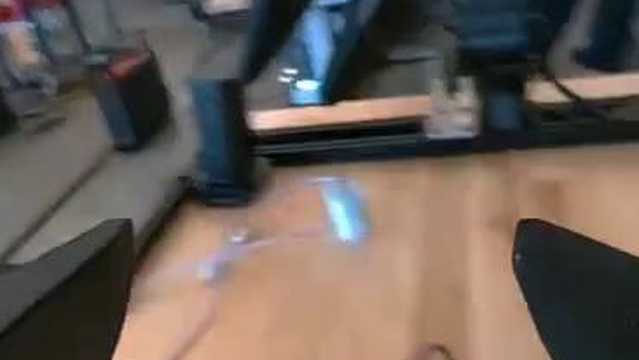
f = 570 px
Prompt: Estimate how far from the lens the point at <391, 325> is. In inches, please.
Response: 17.2

Prompt: Work out how far the point at <332, 315> is from the camera's viewpoint. In inches, please.
Response: 18.0

Prompt: What is the Euclidean distance between the point at <391, 159> and the point at <322, 177>? In inches, please.
Response: 3.2

